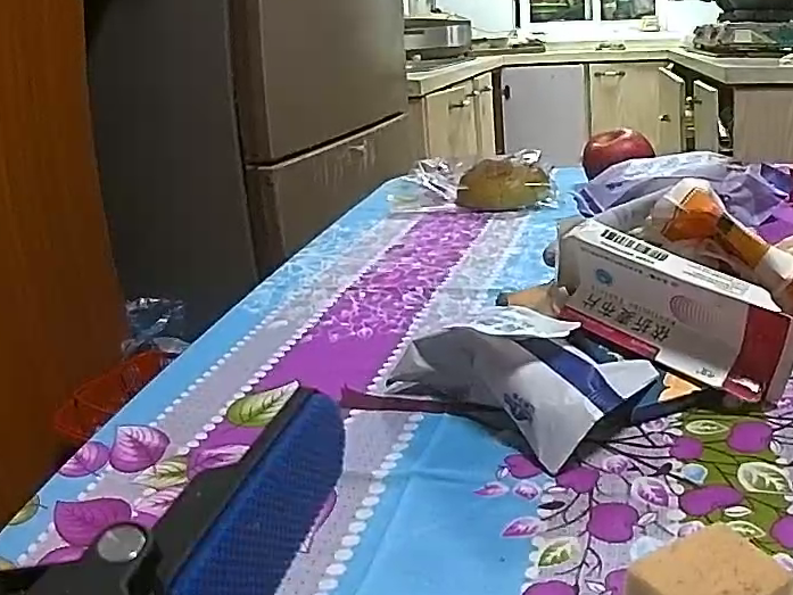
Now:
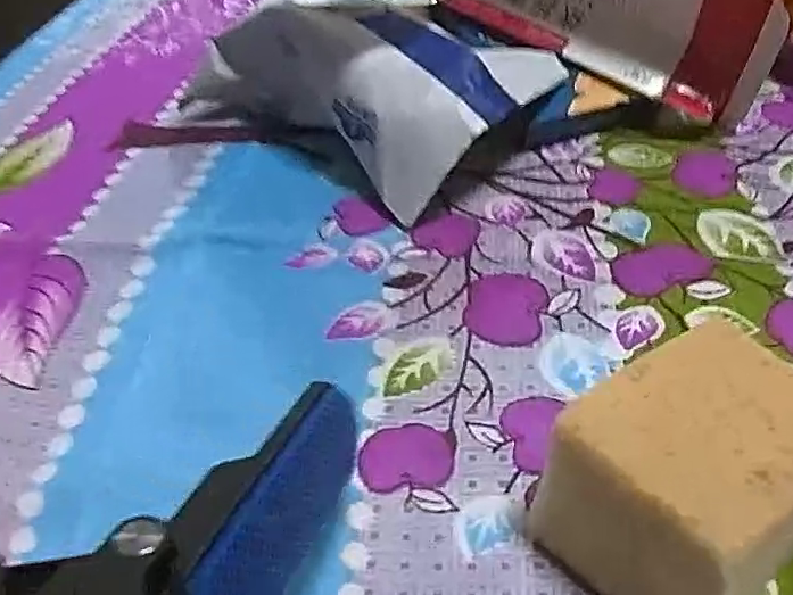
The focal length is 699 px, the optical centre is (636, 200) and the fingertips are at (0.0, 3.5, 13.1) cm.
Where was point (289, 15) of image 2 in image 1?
[469, 335]
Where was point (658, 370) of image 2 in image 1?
[683, 548]
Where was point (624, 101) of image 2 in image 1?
[696, 391]
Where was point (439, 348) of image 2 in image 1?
[571, 543]
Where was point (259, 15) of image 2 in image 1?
[445, 327]
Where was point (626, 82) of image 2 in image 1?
[697, 377]
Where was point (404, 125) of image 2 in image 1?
[551, 413]
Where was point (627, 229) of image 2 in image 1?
[691, 475]
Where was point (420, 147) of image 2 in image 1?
[561, 426]
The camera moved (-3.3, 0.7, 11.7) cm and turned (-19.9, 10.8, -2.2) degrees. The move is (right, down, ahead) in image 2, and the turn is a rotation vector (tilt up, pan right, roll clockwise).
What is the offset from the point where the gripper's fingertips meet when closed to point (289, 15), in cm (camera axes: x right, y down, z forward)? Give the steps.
In image 1: (469, 335)
Lens distortion: too large to triangulate
Depth by eye ≈ 19.4 cm
Right of the camera ≈ -10.9 cm
Down from the camera ≈ -5.8 cm
From the fingertips = (right, down, depth) - fingertips = (-10.9, -5.8, 19.4) - (0.0, 3.5, 13.1) = (-10.9, -9.3, 6.3) cm
Would closing now pinch that exact spot? no
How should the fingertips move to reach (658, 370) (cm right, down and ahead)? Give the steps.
In image 1: (683, 548)
Lens distortion: large, but it has little effect on this depth
Corrected for the turn = (683, 548) rotated by (19.9, -10.8, 2.2) degrees = (544, 280)
Disparity in x = 544 - 658 = -114 px
Pixels from centre = 544 - 636 = -92 px
Depth = (focal length * move right - pixels from centre * move ahead) / disparity = (699 * (-3.3) - (-92) * 11.7) / (-114) = (-2306.7 - (-1076.4)) / (-114) = -1230.3 / (-114) = 10.8 cm
Right of the camera = (x - centre x) * depth / focal length = (658 - 636) * 10.8 / 699 = 0.3 cm
Down from the camera = (y - centre y) * depth / focal length = (370 - 200) * 10.8 / 699 = 2.6 cm
From the fingertips = (right, down, depth) - fingertips = (0.3, 2.6, 10.8) - (0.0, 3.5, 13.1) = (0.3, -0.9, -2.3) cm
Would closing now pinch that exact spot? maybe
